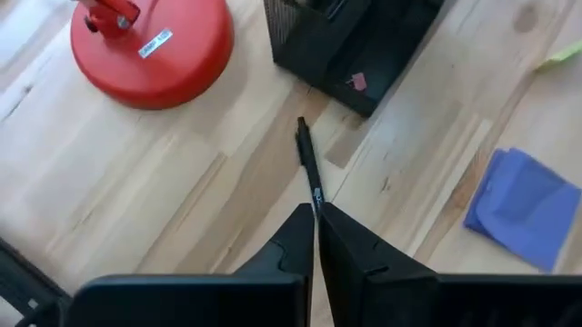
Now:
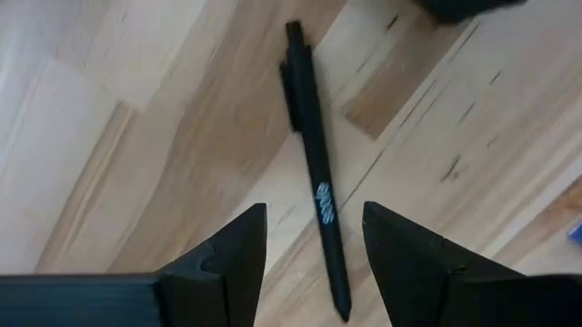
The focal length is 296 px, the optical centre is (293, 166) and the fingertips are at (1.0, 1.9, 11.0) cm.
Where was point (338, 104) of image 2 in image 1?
[322, 152]
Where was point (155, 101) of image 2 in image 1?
[237, 151]
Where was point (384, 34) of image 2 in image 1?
[341, 123]
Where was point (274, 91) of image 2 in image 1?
[292, 146]
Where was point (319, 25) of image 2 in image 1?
[312, 119]
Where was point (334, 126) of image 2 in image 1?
[321, 163]
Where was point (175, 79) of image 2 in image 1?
[248, 141]
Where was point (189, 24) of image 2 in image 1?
[257, 119]
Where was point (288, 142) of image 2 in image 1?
[299, 170]
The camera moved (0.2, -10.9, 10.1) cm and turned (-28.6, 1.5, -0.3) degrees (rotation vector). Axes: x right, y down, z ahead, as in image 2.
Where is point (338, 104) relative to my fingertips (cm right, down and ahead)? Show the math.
Same point in image 1: (322, 152)
Lens distortion: small
With the camera's turn undone = (322, 152) rotated by (28.6, -1.5, 0.3) degrees = (319, -14)
Parallax in y = -14 − 104 = -118 px
Pixels from centre = -14 − 166 = -180 px
Depth = (focal length × move down − pixels from centre × move ahead) ÷ parallax = (296 × (-10.9) − (-180) × 10.1) ÷ (-118) = (-3226.4 − (-1818)) ÷ (-118) = -1408.4 ÷ (-118) = 11.9 cm
Right of the camera = (x − centre x) × depth ÷ focal length = (338 − 293) × 11.9 ÷ 296 = 1.8 cm
Down from the camera = (y − centre y) × depth ÷ focal length = (104 − 166) × 11.9 ÷ 296 = -2.5 cm
Offset = (right, down, depth) − fingertips = (1.8, -2.5, 11.9) − (1.0, 1.9, 11.0) = (0.8, -4.4, 0.9) cm
Between the fingers? no
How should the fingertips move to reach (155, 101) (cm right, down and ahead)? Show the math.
Same point in image 1: (237, 151)
Lens distortion: small
With the camera's turn undone = (237, 151) rotated by (28.6, -1.5, 0.3) degrees = (219, -16)
Parallax in y = -16 − 101 = -117 px
Pixels from centre = -16 − 166 = -182 px
Depth = (focal length × move down − pixels from centre × move ahead) ÷ parallax = (296 × (-10.9) − (-182) × 10.1) ÷ (-117) = (-3226.4 − (-1838.2)) ÷ (-117) = -1388.2 ÷ (-117) = 11.9 cm
Right of the camera = (x − centre x) × depth ÷ focal length = (155 − 293) × 11.9 ÷ 296 = -5.5 cm
Down from the camera = (y − centre y) × depth ÷ focal length = (101 − 166) × 11.9 ÷ 296 = -2.6 cm
Offset = (right, down, depth) − fingertips = (-5.5, -2.6, 11.9) − (1.0, 1.9, 11.0) = (-6.5, -4.5, 0.9) cm
Between the fingers? no
